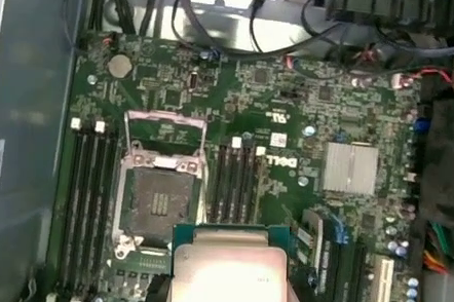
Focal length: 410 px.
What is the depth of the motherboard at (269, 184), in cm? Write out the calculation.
Real size ~ 30.8 cm
Edges: (60, 182), (411, 186)
Size in pixels = sqrt((411 - 60)**2 + (186 - 182)**2) = 351 px
Distance from the camera = focal length * real size / size in pixels = 410 * 30.8 / 351 = 36.0 cm
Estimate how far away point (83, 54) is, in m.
0.358
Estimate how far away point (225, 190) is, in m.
0.351
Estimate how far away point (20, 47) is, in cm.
24.1
